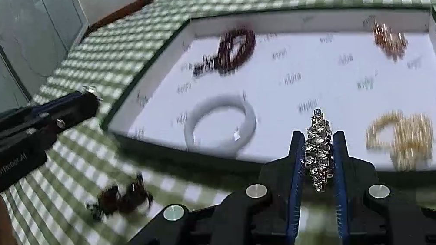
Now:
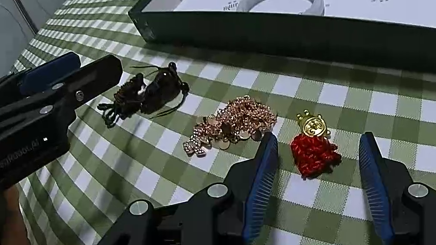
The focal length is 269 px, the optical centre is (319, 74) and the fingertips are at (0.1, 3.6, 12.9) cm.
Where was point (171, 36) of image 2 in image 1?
[135, 150]
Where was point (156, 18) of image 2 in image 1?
[121, 138]
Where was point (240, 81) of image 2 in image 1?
[189, 194]
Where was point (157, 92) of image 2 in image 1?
[129, 201]
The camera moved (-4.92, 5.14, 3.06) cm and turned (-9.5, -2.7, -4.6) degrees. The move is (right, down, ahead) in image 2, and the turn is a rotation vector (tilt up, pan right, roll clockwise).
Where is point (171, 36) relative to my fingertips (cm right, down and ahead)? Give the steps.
Same point in image 1: (135, 150)
Lens distortion: too large to triangulate
Estimated depth: about 18.5 cm
Right of the camera: about -11.5 cm
Down from the camera: about -2.9 cm
From the fingertips = (right, down, depth) - fingertips = (-11.5, -2.9, 18.5) - (0.1, 3.6, 12.9) = (-11.6, -6.5, 5.6) cm
Between the fingers? no
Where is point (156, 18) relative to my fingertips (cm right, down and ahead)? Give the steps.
Same point in image 1: (121, 138)
Lens distortion: too large to triangulate
Estimated depth: about 17.1 cm
Right of the camera: about -12.2 cm
Down from the camera: about -4.1 cm
From the fingertips = (right, down, depth) - fingertips = (-12.2, -4.1, 17.1) - (0.1, 3.6, 12.9) = (-12.3, -7.7, 4.2) cm
Between the fingers? no
